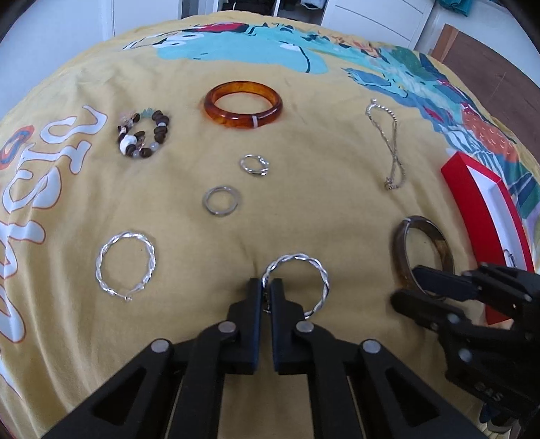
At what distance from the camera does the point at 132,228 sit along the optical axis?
0.109 metres

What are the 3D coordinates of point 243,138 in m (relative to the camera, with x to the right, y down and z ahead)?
(-0.021, -0.065, 0.165)

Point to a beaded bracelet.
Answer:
(140, 135)

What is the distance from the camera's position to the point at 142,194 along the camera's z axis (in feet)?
0.404

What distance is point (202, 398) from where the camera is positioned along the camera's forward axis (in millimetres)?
42

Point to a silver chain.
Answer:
(389, 146)

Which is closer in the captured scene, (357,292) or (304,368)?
(304,368)

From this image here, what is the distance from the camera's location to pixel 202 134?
6.36 inches

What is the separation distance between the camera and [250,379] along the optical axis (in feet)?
0.266

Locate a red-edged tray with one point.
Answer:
(481, 188)

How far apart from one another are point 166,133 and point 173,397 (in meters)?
0.181

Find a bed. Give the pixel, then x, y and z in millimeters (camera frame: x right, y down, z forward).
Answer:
[304,202], at (23, -11, 142)

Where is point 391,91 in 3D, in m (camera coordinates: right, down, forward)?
(0.239, -0.255, 0.322)

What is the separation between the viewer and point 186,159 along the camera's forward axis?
14.5 centimetres

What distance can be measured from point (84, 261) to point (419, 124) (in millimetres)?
429

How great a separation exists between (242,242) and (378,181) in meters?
0.129

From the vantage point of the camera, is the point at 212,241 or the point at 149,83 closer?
the point at 212,241

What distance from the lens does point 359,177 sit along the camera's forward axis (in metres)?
0.166

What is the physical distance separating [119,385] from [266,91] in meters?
0.248

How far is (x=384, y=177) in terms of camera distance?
175 mm

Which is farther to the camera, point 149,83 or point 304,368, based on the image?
point 149,83

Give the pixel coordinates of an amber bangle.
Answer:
[243, 104]

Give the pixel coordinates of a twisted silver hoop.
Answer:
[125, 266]
